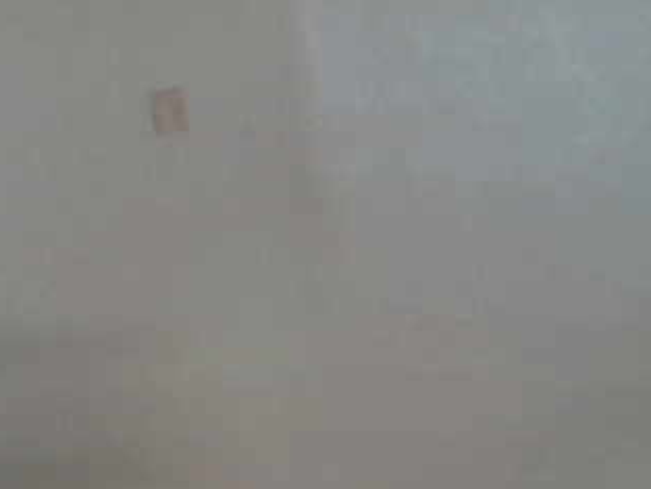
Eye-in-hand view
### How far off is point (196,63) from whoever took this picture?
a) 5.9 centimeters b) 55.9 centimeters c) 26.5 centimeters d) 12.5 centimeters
b

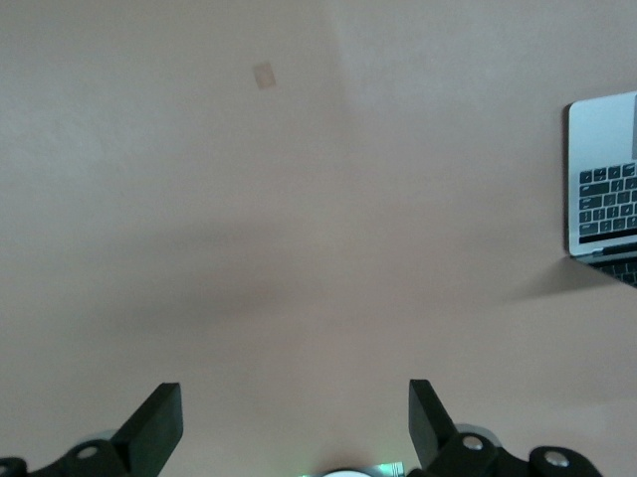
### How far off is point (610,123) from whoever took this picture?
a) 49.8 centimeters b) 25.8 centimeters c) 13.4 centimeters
a

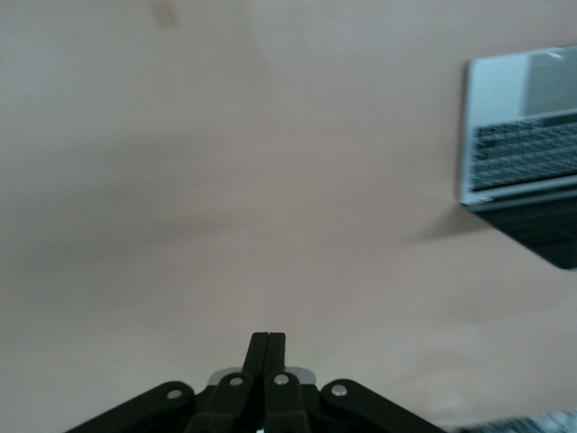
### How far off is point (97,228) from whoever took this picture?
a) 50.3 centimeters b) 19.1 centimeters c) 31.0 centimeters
a

